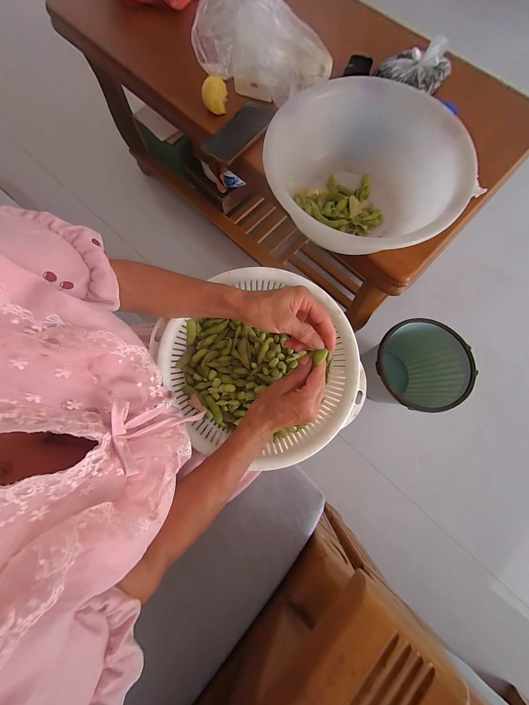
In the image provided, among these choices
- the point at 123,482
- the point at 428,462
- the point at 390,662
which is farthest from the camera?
the point at 428,462

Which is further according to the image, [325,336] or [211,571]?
[211,571]

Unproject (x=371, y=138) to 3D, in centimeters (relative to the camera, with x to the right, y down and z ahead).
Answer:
(19.8, -39.7, 43.8)

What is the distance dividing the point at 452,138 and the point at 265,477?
25.67 inches

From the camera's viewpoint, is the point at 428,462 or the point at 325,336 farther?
the point at 428,462

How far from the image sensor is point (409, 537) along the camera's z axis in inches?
26.31

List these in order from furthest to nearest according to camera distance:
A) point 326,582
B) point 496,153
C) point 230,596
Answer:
1. point 496,153
2. point 230,596
3. point 326,582

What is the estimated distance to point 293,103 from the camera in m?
0.386

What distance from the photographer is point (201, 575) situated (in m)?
0.391

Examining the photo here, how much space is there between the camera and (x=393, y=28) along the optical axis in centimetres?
58.0

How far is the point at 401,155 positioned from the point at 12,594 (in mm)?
708

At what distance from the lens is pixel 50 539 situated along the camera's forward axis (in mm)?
145

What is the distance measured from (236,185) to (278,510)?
0.949 meters

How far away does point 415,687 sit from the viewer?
7.99 inches

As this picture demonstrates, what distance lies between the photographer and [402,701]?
201mm

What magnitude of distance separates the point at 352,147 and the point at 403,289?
28.7 centimetres

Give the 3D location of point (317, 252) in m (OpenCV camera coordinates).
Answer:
(0.194, -0.364, 0.859)

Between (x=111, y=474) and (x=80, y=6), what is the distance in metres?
1.052

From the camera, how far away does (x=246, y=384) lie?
1.125ft

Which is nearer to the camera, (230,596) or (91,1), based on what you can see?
(230,596)

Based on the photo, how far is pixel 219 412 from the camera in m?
0.351

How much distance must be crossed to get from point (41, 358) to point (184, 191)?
1.043m

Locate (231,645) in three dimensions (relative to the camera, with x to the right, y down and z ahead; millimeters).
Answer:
(-47, 419, 337)
